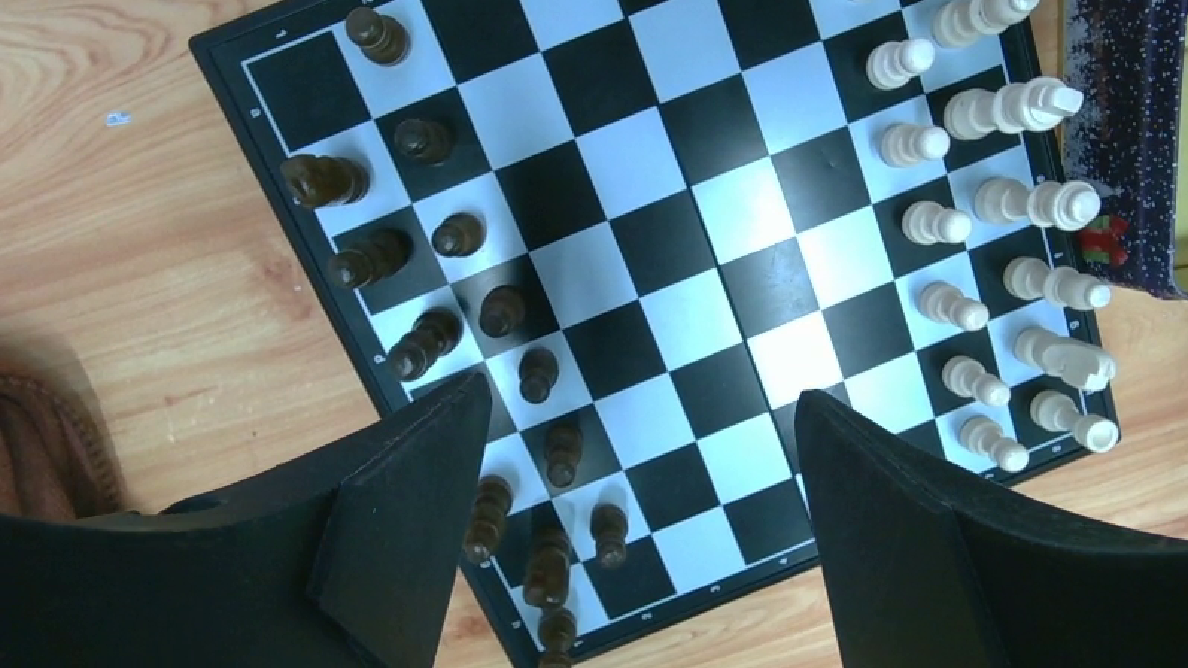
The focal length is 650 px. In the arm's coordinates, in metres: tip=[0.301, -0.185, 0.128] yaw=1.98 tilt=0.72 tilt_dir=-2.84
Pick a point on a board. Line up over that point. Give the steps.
Board: at (652, 94)
Spot straight below the gripper: (620, 324)
Gap right in the picture ≈ 0.010 m
Gap up in the picture ≈ 0.084 m
Picture right, in the arm's axes = (cos(yaw), sin(yaw)) = (cos(1.98), sin(1.98)) = (-0.398, 0.917)
Picture up, in the arm's axes = (-sin(yaw), cos(yaw)) = (-0.917, -0.398)
Move = gap right × picture right + gap up × picture up = 0.010 × (-0.398, 0.917) + 0.084 × (-0.917, -0.398) = (-0.081, -0.024) m
Target = tip + move = (0.301, -0.185) + (-0.081, -0.024) = (0.220, -0.209) m
Distance to move = √((-0.081)² + (-0.024)²) = 0.084 m
Lined up before the move (within 0.02 m)? 0.084 ≥ 0.02, so no
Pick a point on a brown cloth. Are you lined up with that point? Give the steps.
Brown cloth: at (58, 482)
Spot straight below the gripper: (620, 324)
Gap right in the picture ≈ -0.214 m
Gap up in the picture ≈ -0.063 m
Picture right, in the arm's axes = (cos(yaw), sin(yaw)) = (cos(1.98), sin(1.98)) = (-0.398, 0.917)
Picture up, in the arm's axes = (-sin(yaw), cos(yaw)) = (-0.917, -0.398)
Move = gap right × picture right + gap up × picture up = -0.214 × (-0.398, 0.917) + (-0.063) × (-0.917, -0.398) = (0.143, -0.171) m
Target = tip + move = (0.301, -0.185) + (0.143, -0.171) = (0.444, -0.356) m
Distance to move = √(0.143² + (-0.171)²) = 0.223 m
Lined up (within 0.02 m)? 0.223 ≥ 0.02, so no
